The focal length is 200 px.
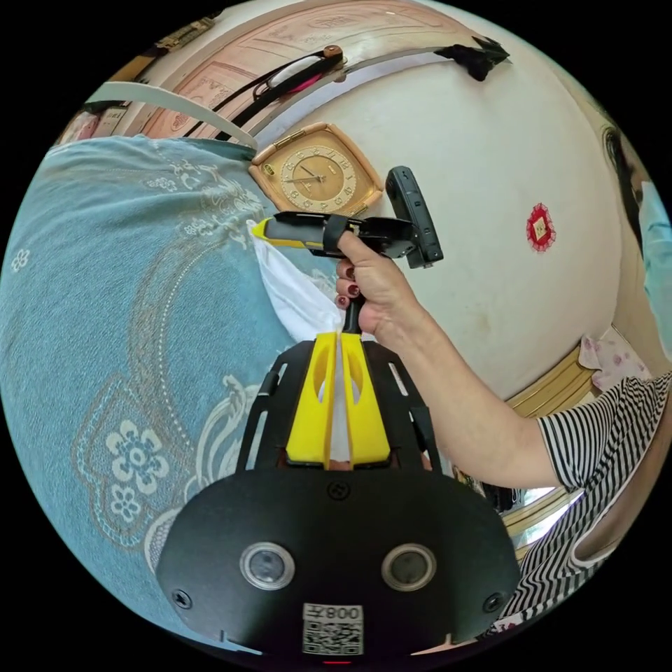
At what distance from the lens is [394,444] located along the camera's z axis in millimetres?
64

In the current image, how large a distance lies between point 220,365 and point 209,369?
1.7 cm

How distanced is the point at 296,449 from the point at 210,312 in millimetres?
238

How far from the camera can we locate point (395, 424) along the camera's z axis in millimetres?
71

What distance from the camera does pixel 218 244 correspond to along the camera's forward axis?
291 mm

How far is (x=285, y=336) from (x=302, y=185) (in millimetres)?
670

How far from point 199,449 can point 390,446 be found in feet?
0.581

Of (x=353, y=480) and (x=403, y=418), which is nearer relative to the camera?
(x=353, y=480)

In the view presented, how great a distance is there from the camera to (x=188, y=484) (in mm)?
112

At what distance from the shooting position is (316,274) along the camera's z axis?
625 millimetres

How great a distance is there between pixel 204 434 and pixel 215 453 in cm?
2.1

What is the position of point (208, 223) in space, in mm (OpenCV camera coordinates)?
(-244, -223, 283)

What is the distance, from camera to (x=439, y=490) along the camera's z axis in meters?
0.045

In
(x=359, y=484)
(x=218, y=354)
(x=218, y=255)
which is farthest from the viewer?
(x=218, y=255)

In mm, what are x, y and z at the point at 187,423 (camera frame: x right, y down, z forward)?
(-142, 75, 143)

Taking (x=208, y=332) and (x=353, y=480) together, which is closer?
(x=353, y=480)

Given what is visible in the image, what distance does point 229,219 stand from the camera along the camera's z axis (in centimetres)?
33.9

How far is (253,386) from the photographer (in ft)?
0.774

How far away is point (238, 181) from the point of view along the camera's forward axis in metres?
0.450

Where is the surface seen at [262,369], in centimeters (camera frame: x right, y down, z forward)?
(-10.7, 3.7, 26.1)

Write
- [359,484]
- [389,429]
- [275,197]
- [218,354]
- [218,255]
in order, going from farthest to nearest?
[275,197]
[218,255]
[218,354]
[389,429]
[359,484]

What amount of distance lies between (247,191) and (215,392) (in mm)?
626

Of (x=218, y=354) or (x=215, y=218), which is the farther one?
(x=215, y=218)
